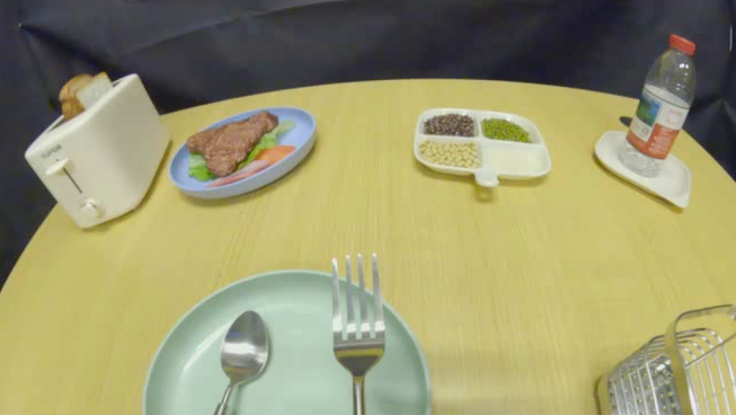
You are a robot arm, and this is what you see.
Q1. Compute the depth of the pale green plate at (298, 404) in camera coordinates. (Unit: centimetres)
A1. 20.3 centimetres

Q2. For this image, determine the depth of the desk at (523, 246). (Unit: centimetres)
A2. 30.7 centimetres

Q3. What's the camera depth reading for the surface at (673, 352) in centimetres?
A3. 11.5 centimetres

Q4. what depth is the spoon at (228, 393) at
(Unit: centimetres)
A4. 20.2 centimetres

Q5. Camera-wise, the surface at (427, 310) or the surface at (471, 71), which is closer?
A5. the surface at (427, 310)

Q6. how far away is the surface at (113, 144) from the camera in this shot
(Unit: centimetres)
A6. 35.8 centimetres

